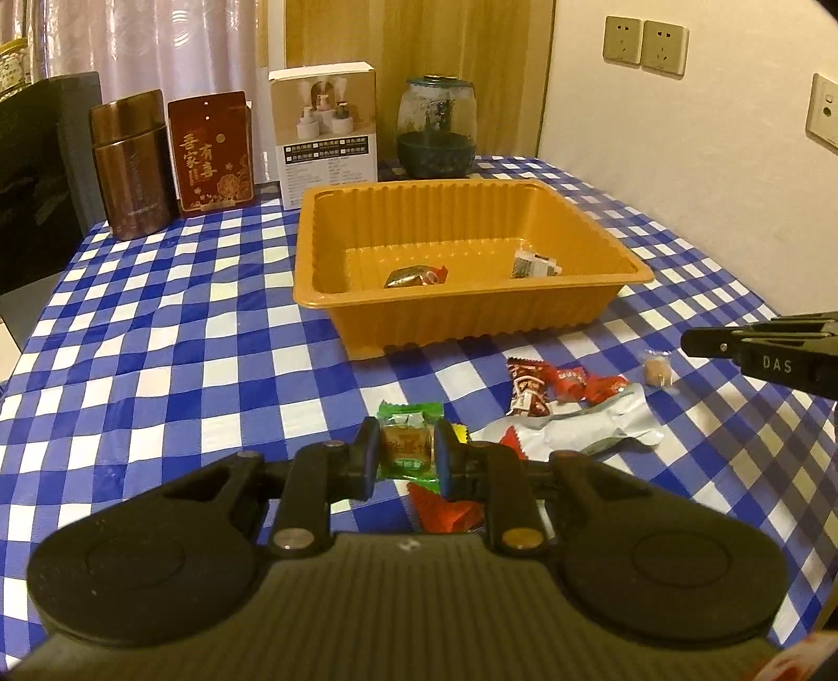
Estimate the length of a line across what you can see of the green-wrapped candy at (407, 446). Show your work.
Actual span: about 3.0 cm
Opposite edges: (404, 479), (411, 404)
Apparent span = sqrt((411 - 404)^2 + (479 - 404)^2) = 75 px
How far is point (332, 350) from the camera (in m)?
0.287
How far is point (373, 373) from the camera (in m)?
0.272
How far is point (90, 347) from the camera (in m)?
0.264
